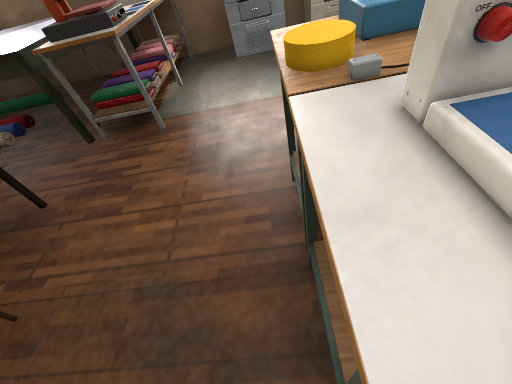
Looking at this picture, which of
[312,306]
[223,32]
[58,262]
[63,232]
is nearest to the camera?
[312,306]

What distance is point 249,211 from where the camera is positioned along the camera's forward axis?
4.935ft

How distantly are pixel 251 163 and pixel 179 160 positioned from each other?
63.6 cm

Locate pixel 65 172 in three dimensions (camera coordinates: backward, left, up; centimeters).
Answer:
(-222.9, 174.8, 17.9)

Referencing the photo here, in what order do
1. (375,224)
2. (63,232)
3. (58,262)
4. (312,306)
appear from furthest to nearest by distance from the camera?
(63,232) → (58,262) → (312,306) → (375,224)

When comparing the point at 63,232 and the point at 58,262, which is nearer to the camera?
the point at 58,262

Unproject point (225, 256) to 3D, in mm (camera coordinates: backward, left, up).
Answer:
(-1323, 166, -351)

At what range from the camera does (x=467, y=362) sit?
0.218m

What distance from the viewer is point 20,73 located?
6.627ft

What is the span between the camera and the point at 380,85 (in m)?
0.565

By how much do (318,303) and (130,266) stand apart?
41.34 inches

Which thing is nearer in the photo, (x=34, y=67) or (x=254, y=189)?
(x=254, y=189)

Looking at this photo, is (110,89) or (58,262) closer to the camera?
(58,262)

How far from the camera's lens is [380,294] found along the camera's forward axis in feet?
0.881

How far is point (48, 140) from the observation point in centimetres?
277.0

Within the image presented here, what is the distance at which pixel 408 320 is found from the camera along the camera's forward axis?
9.75 inches

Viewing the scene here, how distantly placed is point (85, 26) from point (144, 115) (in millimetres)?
951

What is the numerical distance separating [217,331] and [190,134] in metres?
1.713

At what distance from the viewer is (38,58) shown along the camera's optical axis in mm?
2067

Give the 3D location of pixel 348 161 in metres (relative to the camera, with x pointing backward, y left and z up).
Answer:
(-0.417, -0.159, 0.052)

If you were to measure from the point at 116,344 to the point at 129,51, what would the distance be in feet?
13.928

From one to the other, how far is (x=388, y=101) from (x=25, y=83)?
5.828m

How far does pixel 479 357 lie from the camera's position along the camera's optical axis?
21.9 cm
